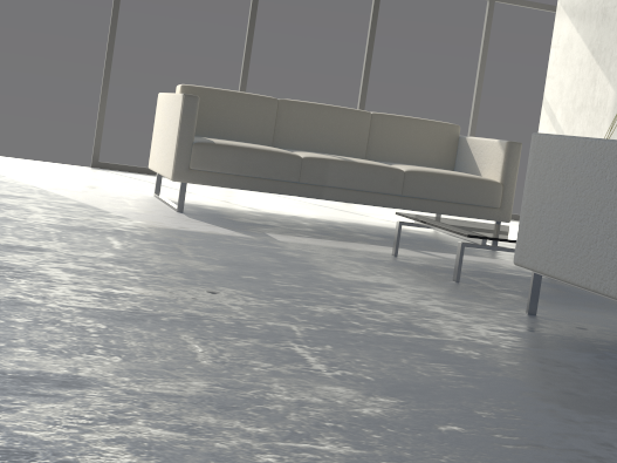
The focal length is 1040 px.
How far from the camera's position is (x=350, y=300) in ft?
10.6

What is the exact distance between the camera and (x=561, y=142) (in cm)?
326

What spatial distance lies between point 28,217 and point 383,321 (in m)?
1.77

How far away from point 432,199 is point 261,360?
11.3 ft

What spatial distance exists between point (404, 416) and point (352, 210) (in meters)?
5.13

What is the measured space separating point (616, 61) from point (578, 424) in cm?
488

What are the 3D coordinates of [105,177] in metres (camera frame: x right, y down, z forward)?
(-1.34, -0.35, 6.78)

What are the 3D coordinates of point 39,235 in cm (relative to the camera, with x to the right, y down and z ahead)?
(-95, 1, 363)

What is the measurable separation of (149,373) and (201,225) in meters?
2.76

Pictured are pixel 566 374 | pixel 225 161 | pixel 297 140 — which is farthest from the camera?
pixel 297 140

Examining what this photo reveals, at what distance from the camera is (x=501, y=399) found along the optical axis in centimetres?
223

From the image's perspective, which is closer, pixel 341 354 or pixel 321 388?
pixel 321 388

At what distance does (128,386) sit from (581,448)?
83 cm

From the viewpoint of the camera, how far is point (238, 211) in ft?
18.7

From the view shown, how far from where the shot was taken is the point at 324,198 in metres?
5.38

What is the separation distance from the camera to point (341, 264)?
4074mm

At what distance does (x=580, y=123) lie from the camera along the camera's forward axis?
6891 mm

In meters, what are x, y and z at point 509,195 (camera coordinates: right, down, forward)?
(1.09, -0.20, 5.69)

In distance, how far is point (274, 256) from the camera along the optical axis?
402 cm

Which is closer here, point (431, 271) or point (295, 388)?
point (295, 388)

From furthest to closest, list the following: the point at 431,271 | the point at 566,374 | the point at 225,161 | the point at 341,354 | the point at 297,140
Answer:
the point at 297,140 > the point at 225,161 > the point at 431,271 > the point at 566,374 > the point at 341,354

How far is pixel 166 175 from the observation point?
527cm
